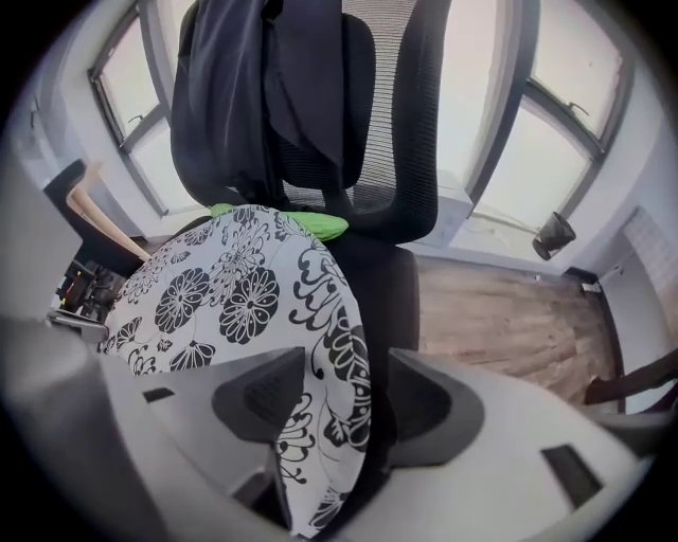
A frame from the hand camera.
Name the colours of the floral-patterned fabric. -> Black and white
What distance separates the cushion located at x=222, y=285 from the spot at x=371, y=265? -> 169 millimeters
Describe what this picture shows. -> A gripper's jaws reach toward an office chair with a floral-patterned item on its seat and dark clothing over its back, in a bright room with windows.
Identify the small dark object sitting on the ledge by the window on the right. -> It is a dark, cup-shaped container.
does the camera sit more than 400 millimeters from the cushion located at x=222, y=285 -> No
